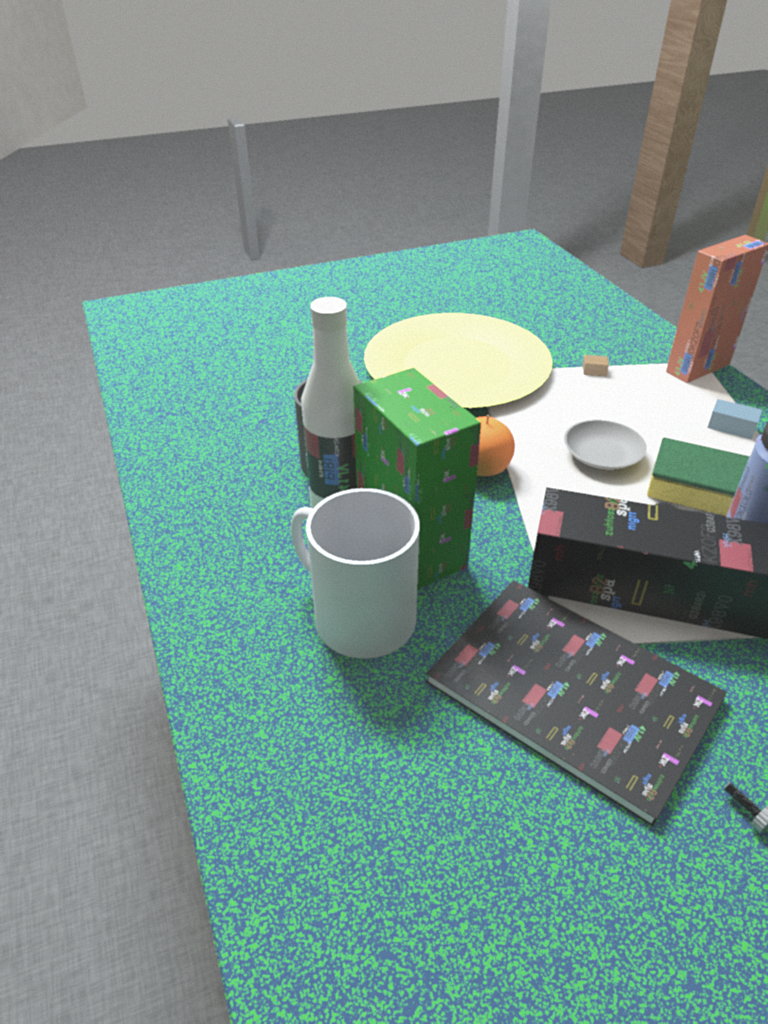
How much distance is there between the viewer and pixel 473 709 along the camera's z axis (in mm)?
612

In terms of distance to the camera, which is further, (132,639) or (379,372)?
(132,639)

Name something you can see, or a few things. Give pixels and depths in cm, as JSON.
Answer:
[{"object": "block", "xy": [595, 365], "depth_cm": 98.6}, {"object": "bottle", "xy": [329, 404], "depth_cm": 68.1}]

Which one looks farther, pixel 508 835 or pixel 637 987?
pixel 508 835

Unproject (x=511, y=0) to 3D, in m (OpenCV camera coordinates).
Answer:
(0.370, -1.485, 2.217)

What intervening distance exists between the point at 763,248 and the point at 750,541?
44.7 centimetres

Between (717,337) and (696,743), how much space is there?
22.81 inches

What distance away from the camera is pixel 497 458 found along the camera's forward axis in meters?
0.801

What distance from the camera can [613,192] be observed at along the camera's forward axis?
11.994ft

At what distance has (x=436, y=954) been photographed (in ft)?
1.567

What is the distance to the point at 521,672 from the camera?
24.66 inches

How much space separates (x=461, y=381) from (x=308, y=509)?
404 mm

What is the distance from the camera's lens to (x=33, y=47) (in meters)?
4.306

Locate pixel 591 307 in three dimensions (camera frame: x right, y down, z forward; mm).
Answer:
(312, -308, 1150)

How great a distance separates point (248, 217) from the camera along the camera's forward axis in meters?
2.958

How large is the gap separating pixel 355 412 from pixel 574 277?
0.702 meters

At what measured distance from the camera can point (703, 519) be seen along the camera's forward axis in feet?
2.200

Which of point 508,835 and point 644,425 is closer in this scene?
point 508,835
